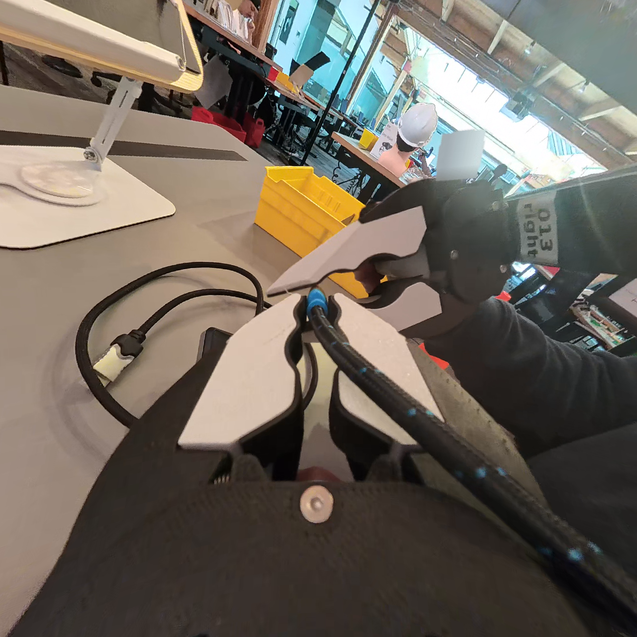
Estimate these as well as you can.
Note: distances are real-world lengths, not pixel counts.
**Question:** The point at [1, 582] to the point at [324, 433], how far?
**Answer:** 22.0 centimeters

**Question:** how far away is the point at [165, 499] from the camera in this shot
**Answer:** 5.3 centimeters

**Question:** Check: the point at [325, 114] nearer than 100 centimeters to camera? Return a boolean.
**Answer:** false

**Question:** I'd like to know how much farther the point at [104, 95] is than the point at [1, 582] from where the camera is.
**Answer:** 209.9 centimeters

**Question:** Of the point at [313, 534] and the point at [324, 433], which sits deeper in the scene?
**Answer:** the point at [324, 433]

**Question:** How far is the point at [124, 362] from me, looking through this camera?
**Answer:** 21.9 centimeters

